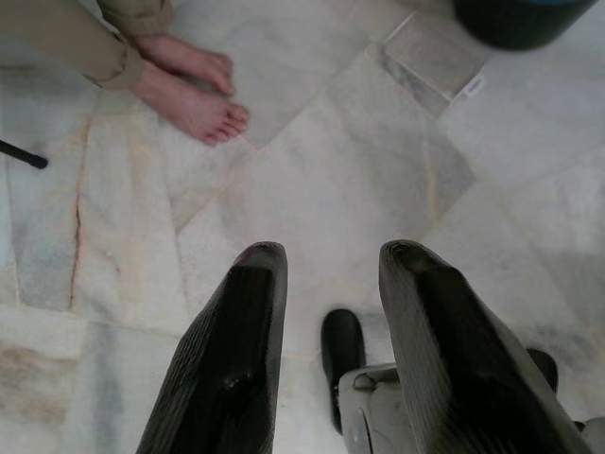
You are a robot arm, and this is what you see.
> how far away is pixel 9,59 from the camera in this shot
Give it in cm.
Close to 84.8 cm.
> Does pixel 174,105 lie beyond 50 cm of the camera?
Yes.
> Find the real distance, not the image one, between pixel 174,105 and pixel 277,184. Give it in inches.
Estimated: 9.5 in.
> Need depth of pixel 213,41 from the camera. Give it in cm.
The camera is 78.8 cm from pixel 213,41.
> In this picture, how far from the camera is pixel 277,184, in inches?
28.2 in.
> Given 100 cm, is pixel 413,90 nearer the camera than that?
Yes.
